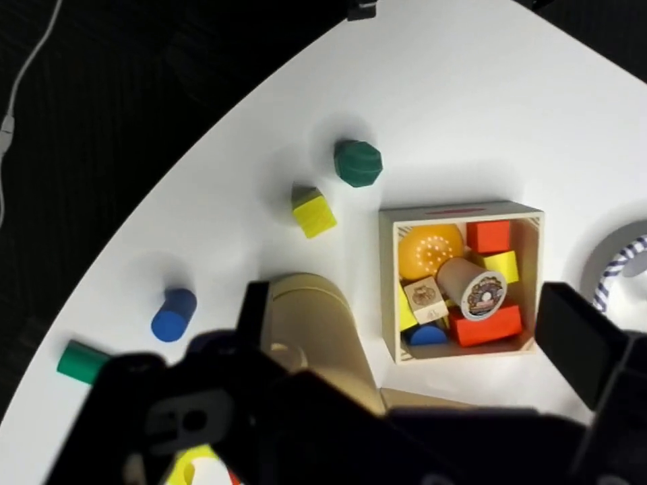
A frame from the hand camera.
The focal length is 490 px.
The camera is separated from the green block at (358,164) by 422mm.
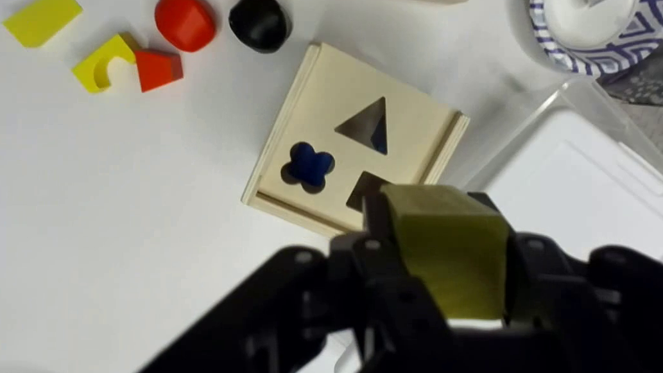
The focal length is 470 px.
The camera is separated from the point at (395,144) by 384mm.
